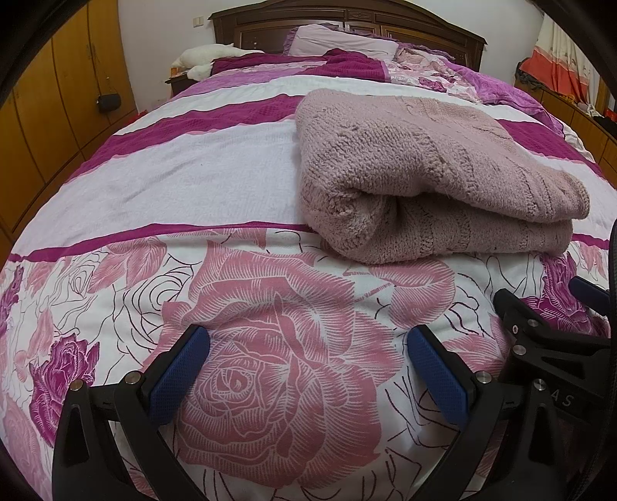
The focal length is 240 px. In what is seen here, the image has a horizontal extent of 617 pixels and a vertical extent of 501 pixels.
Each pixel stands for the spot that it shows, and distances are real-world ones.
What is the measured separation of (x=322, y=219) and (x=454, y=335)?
85 mm

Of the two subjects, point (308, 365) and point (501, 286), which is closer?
point (308, 365)

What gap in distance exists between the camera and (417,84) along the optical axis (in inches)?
17.40

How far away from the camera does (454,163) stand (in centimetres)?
8.0

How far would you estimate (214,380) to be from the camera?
0.083 meters

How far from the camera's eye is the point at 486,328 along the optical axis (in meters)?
0.096

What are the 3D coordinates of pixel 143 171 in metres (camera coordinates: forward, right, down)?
(0.195, -0.175, -0.092)

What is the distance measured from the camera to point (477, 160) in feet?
0.277

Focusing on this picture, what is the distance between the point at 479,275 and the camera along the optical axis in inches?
4.32

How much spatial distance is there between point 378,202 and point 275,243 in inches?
2.18

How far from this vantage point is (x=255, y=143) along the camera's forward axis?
0.204m

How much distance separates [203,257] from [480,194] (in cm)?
14.1

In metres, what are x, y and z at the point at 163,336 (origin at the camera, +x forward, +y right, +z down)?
(0.093, -0.069, 0.037)

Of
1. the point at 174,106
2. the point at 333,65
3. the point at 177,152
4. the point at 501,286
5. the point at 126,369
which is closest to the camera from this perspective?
the point at 126,369

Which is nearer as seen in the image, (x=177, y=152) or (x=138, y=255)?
(x=138, y=255)

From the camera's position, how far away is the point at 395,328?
9.7 centimetres

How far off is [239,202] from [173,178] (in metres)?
0.088

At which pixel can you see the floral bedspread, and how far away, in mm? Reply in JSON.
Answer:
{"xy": [270, 385], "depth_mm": 82}
